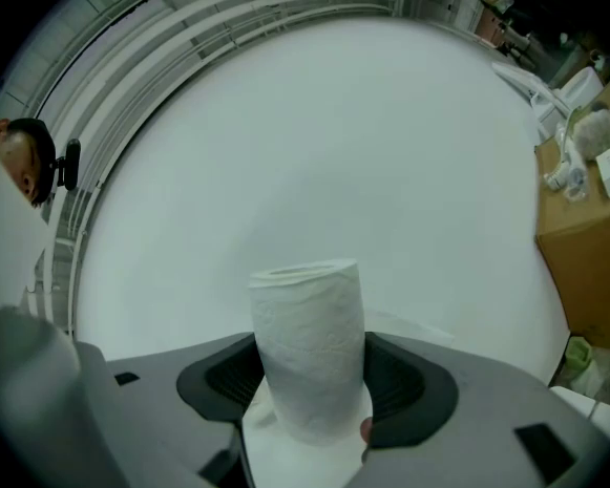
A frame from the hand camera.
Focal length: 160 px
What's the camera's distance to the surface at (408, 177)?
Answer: About 0.291m.
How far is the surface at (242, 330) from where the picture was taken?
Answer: About 0.287m.
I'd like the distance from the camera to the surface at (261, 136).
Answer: About 0.387m.
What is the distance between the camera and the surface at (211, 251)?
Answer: About 0.338m.
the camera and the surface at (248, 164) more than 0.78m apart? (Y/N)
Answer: N.
